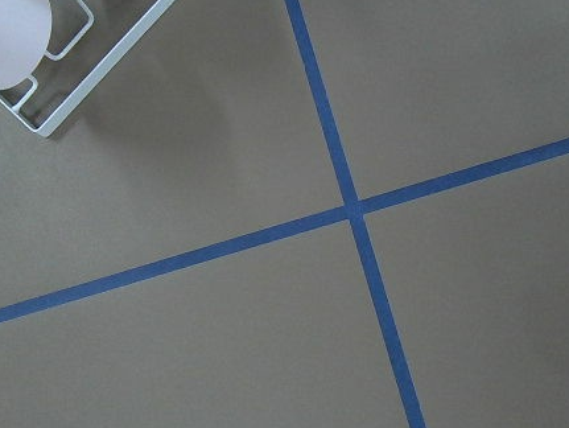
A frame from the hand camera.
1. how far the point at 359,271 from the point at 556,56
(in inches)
7.8
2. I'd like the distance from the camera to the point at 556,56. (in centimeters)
40.8
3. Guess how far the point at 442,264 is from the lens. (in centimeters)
40.1
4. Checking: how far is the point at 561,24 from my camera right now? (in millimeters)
410
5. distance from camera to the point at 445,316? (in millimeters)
396
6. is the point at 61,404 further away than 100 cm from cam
no
